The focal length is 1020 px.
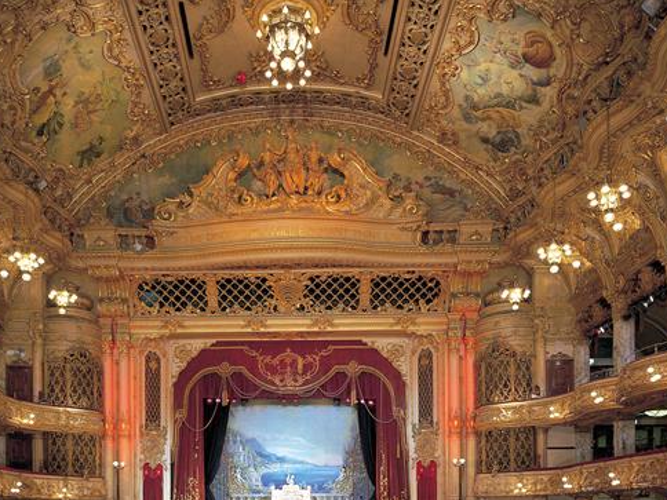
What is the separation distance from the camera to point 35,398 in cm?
2866

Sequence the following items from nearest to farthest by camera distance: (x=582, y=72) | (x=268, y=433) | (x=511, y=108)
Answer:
(x=582, y=72), (x=511, y=108), (x=268, y=433)

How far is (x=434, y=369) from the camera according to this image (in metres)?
30.2

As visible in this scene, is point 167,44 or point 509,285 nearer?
point 167,44

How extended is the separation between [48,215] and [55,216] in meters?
0.39

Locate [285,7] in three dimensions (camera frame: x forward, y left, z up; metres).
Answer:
(23.55, 1.12, 5.63)

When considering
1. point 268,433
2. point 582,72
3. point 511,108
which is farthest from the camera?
point 268,433

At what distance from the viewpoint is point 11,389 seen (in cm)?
2875

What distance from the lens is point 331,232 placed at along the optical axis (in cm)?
2906

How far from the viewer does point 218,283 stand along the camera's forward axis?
98.5 feet

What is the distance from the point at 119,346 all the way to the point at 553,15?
52.0 feet

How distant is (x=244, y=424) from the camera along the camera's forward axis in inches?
1326

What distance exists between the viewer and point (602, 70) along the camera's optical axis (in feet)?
69.1

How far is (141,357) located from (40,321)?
310 centimetres

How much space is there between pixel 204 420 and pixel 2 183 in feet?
35.6

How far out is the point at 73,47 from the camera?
23689 millimetres

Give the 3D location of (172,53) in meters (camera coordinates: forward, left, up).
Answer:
(25.58, 4.08, 4.99)

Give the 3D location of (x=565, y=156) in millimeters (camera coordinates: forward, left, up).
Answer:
(24876, -5589, 2270)

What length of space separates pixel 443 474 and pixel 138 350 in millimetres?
9535

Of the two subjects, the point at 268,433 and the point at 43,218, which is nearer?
the point at 43,218

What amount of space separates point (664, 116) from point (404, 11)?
7.26 metres

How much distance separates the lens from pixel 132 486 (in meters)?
29.3
